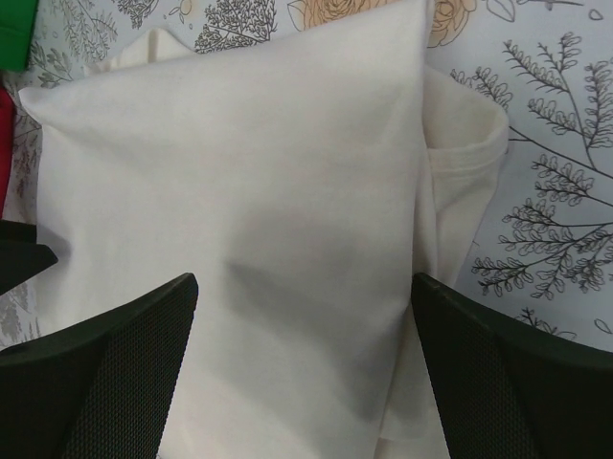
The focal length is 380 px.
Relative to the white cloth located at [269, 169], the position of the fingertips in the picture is lower.
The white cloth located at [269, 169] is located 49 mm from the end effector's fingertips.
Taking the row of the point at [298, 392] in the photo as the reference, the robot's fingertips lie above it.
